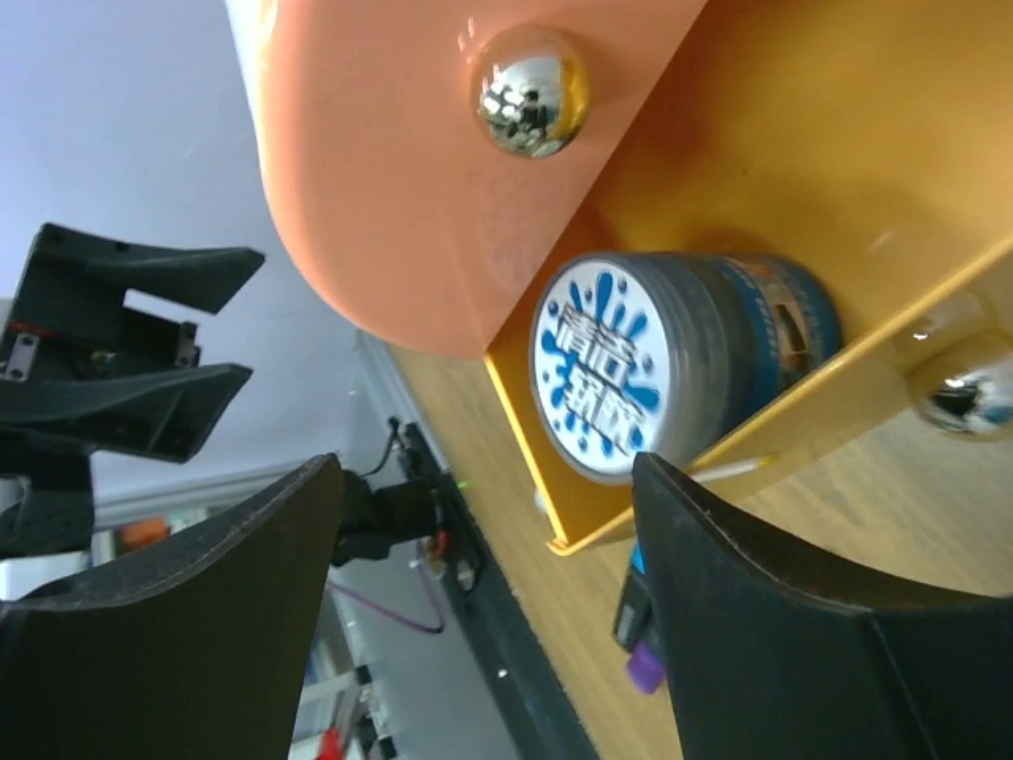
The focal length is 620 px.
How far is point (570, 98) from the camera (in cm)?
11.6
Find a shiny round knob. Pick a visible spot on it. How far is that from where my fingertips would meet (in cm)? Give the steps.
Where the fingertips would meet: at (485, 465), depth ≈ 14.9 cm
Shiny round knob: at (529, 86), depth ≈ 11.3 cm
Ahead = object depth − fingertip depth = 11.3 − 14.9 = -3.6 cm
Right of the fingertips ≈ 0.9 cm
Down from the fingertips ≈ -7.4 cm
Total distance = √(ahead² + right² + down²) = √((-3.6)² + 0.9² + (-7.4)²) = 8.3 cm
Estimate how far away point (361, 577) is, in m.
0.946
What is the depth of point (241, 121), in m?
0.598
